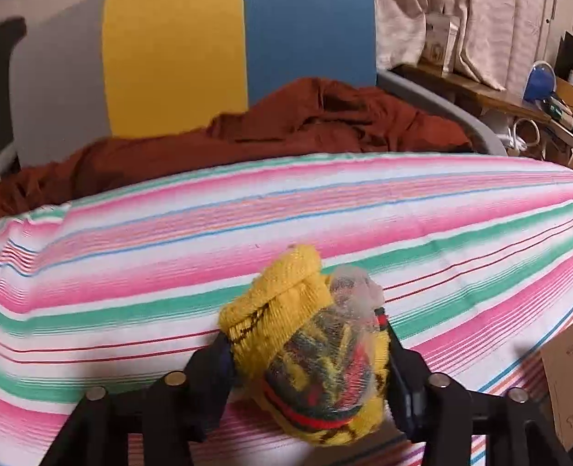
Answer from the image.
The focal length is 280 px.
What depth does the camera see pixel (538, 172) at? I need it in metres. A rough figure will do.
0.29 metres

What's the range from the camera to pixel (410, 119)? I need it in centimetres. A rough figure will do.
45 centimetres

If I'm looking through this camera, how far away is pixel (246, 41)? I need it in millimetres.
589 millimetres

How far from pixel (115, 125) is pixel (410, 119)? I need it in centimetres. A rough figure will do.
71 centimetres

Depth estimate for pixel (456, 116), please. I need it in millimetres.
471 millimetres

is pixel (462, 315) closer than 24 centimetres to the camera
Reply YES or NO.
YES

